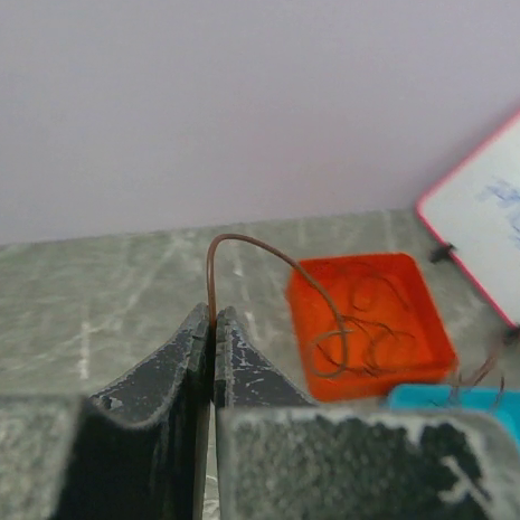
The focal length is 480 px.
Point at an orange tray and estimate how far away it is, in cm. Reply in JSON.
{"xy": [400, 351], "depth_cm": 66.3}
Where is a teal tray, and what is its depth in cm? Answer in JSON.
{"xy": [516, 410], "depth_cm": 59.8}
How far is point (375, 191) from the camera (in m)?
0.783
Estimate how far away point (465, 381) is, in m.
0.650
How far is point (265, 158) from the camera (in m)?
0.679
